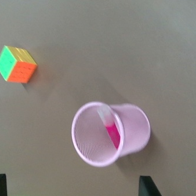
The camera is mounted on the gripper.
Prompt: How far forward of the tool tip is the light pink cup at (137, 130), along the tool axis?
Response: 171 mm in the pointing direction.

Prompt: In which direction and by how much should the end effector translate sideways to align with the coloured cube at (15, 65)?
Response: That's 149 mm left.

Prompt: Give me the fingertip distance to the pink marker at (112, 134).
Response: Something like 185 mm.

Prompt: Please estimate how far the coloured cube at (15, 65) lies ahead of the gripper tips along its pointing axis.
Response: I'd say 346 mm.

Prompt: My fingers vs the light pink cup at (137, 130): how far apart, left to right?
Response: Approximately 85 mm right.

